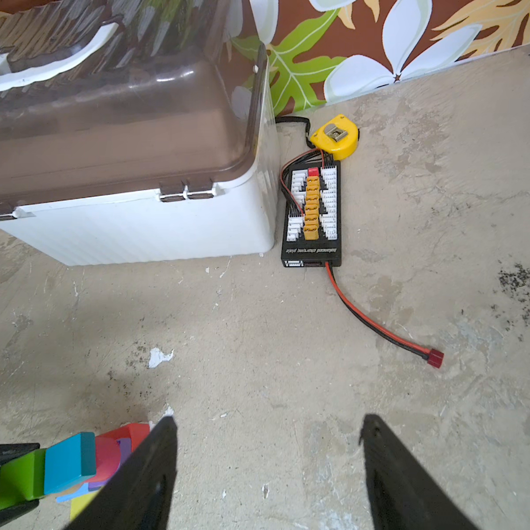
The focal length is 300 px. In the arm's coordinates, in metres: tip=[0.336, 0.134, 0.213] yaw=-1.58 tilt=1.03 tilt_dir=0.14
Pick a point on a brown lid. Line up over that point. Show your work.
Brown lid: pixel (75, 100)
Spot straight below the gripper: (321, 447)
Gap right in the picture ≈ -0.130 m
Gap up in the picture ≈ 0.194 m
Picture right, in the arm's axes = (cos(yaw), sin(yaw)) = (cos(-1.58), sin(-1.58)) = (-0.009, -1.000)
Picture up, in the arm's axes = (-sin(yaw), cos(yaw)) = (1.000, -0.009)
Move = gap right · picture right + gap up · picture up = -0.130 · (-0.009, -1.000) + 0.194 · (1.000, -0.009) = (0.195, 0.128) m
Goal = tip + move = (0.336, 0.134) + (0.195, 0.128) = (0.531, 0.262) m
Length of the move = √(0.195² + 0.128²) = 0.233 m
Lined up before the move (within 0.02 m)? 0.233 ≥ 0.02, so no
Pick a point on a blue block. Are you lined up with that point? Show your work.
Blue block: pixel (70, 459)
Spot straight below the gripper: (321, 447)
Gap right in the picture ≈ -0.176 m
Gap up in the picture ≈ -0.006 m
Picture right, in the arm's axes = (cos(yaw), sin(yaw)) = (cos(-1.58), sin(-1.58)) = (-0.009, -1.000)
Picture up, in the arm's axes = (-sin(yaw), cos(yaw)) = (1.000, -0.009)
Move = gap right · picture right + gap up · picture up = -0.176 · (-0.009, -1.000) + (-0.006) · (1.000, -0.009) = (-0.004, 0.176) m
Goal = tip + move = (0.336, 0.134) + (-0.004, 0.176) = (0.332, 0.310) m
Length of the move = √((-0.004)² + 0.176²) = 0.176 m
Lined up (within 0.02 m)? 0.176 ≥ 0.02, so no
